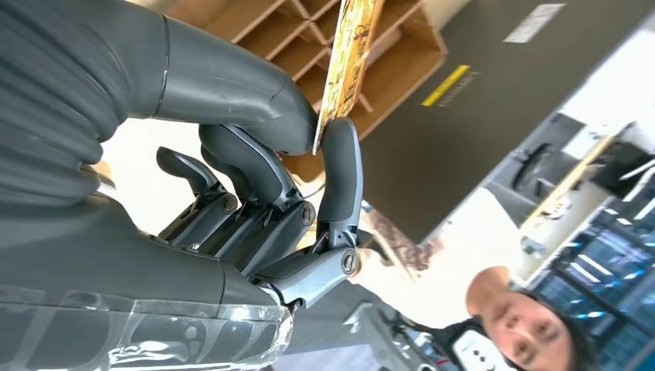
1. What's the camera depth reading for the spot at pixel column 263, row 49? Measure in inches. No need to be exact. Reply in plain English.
In this image, the depth of the spot at pixel column 263, row 49 is roughly 11 inches.
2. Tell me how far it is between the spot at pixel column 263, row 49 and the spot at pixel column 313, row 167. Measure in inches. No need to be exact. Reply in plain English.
Measured point to point, the spot at pixel column 263, row 49 and the spot at pixel column 313, row 167 are 5 inches apart.
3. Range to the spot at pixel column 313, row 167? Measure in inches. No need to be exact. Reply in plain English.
From the viewpoint of this photo, the spot at pixel column 313, row 167 is 13 inches away.
